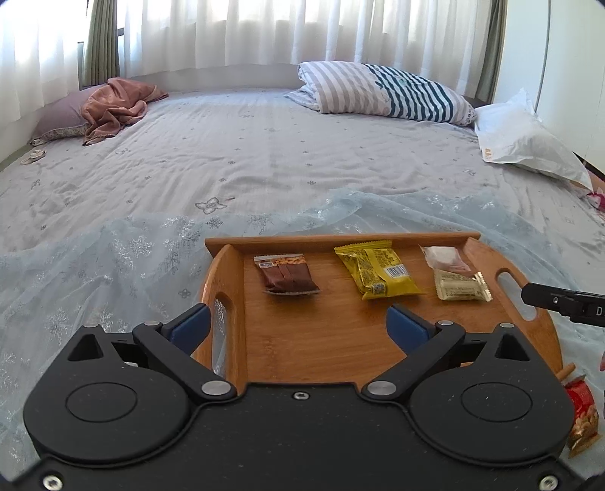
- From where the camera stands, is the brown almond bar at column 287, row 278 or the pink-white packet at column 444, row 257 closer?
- The brown almond bar.
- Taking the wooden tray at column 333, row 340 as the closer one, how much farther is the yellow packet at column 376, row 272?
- Around 5.1 centimetres.
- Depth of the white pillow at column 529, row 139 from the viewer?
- Around 71.7 centimetres.
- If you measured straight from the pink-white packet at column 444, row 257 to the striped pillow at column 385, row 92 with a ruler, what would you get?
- Around 99.5 centimetres.
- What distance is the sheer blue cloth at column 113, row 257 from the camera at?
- Around 25.4 centimetres.
